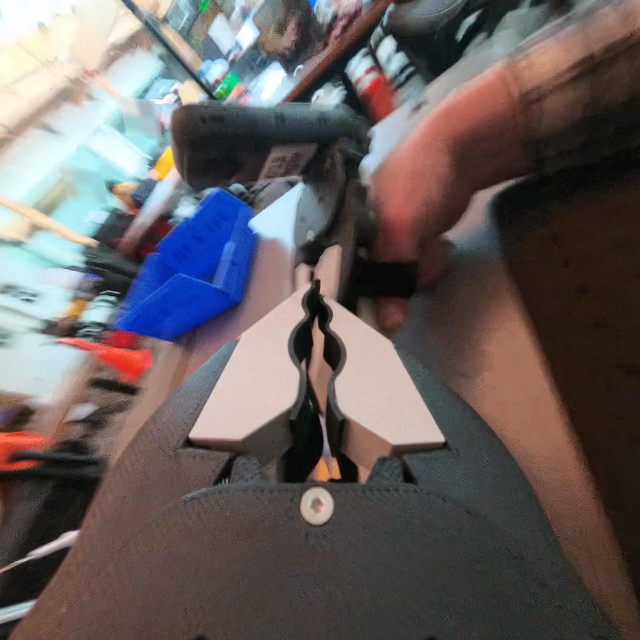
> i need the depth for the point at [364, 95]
124.5 cm
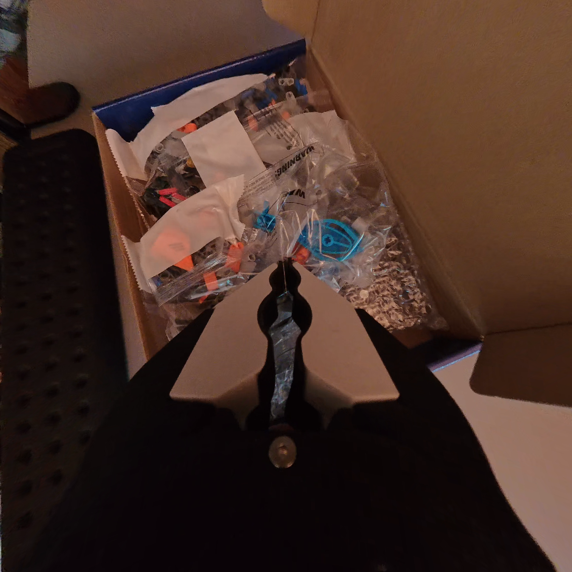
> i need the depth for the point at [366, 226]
18.2 cm
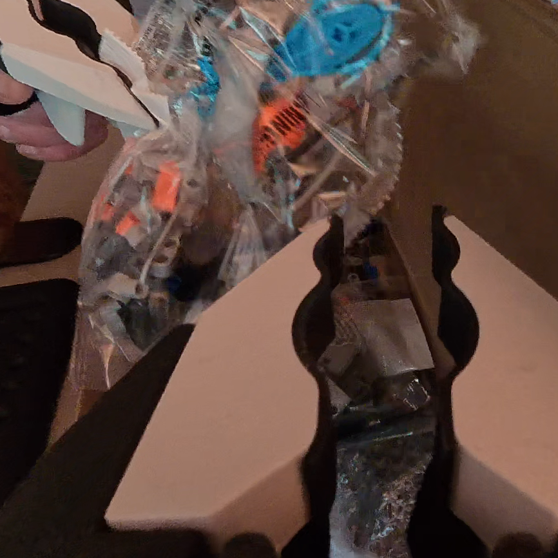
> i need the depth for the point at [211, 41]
18.1 cm
